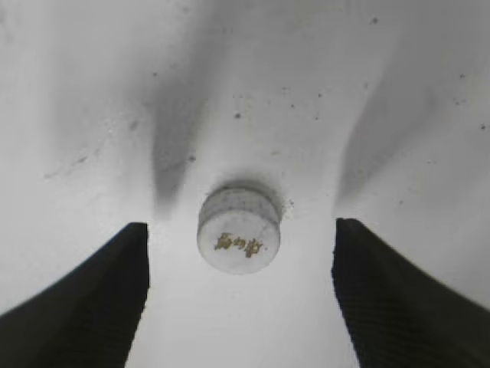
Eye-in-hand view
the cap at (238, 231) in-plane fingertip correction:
left: 0.1 centimeters, up: 0.6 centimeters
